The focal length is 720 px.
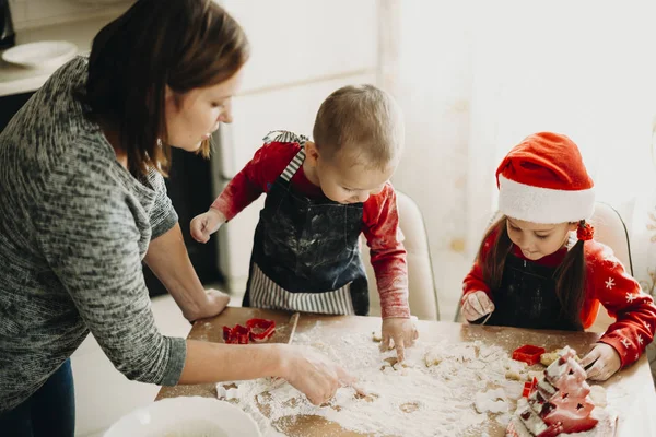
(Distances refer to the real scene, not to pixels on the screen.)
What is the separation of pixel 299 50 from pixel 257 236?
3.37ft

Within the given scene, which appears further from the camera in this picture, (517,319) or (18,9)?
(18,9)

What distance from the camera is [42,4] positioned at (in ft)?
8.87

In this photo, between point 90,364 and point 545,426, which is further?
point 90,364

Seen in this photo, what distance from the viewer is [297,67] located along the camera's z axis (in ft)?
8.31

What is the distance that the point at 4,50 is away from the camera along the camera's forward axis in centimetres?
251

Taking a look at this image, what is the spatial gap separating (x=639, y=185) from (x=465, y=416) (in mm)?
953

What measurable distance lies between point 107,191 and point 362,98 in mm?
535

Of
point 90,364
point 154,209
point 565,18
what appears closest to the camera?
point 154,209

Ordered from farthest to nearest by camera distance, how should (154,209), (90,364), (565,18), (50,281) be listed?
1. (90,364)
2. (565,18)
3. (154,209)
4. (50,281)

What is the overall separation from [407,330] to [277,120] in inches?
53.3

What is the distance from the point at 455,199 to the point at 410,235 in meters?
0.49

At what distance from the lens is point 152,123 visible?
104cm

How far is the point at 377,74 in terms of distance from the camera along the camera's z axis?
2350 mm

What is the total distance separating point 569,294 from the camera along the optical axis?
60.7 inches

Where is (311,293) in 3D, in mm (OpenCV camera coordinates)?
(-39, 170, 1633)

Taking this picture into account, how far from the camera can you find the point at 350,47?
2.43 meters

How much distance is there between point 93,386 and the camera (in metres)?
2.48

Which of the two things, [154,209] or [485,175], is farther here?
[485,175]

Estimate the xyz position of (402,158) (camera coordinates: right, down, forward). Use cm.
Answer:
(24, -19, 235)

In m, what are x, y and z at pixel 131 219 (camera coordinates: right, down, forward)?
(-0.30, 0.00, 1.08)

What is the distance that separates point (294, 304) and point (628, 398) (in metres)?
0.71

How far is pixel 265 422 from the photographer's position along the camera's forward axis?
1.25 meters
